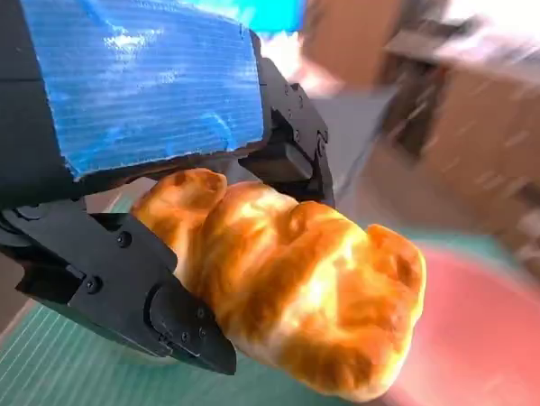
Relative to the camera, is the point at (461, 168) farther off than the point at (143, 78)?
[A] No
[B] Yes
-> [B]
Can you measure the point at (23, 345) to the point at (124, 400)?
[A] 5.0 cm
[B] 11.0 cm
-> [B]
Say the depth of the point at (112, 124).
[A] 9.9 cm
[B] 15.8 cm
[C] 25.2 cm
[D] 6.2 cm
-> [D]
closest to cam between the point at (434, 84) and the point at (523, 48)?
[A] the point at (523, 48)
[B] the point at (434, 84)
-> [A]
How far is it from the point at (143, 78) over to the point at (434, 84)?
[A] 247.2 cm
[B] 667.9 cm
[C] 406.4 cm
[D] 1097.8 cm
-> [A]
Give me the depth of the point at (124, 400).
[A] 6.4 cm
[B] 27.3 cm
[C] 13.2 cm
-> [B]
